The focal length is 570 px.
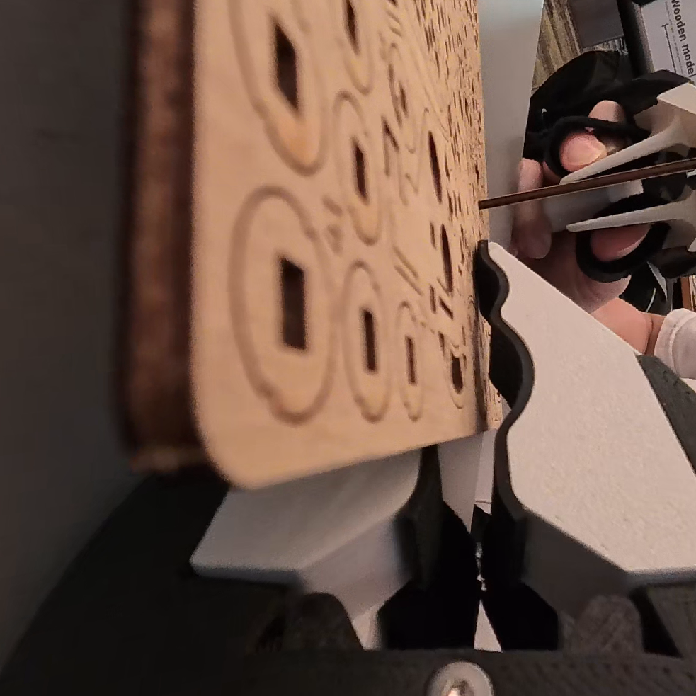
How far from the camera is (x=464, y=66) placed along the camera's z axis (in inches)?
5.75

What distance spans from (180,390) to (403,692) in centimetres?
3.5

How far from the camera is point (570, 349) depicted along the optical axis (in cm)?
9.2

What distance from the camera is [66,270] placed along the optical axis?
8.5 cm

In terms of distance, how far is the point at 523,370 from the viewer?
9.0 cm

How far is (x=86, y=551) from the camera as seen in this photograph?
77 millimetres

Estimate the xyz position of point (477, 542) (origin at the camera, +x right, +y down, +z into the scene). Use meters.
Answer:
(0.039, 0.056, 0.168)

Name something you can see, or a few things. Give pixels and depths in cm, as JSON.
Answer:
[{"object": "strip", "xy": [643, 173], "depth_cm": 14.9}, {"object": "wooden parts sheet", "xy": [326, 99], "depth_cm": 5.7}]

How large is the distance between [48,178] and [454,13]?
10.7cm

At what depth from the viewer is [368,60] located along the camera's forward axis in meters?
0.069

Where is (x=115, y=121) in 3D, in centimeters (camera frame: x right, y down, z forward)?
(-3.2, -3.4, 9.1)

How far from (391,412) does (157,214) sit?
35 millimetres

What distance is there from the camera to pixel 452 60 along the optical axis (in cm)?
13.1

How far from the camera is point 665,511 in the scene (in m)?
0.065
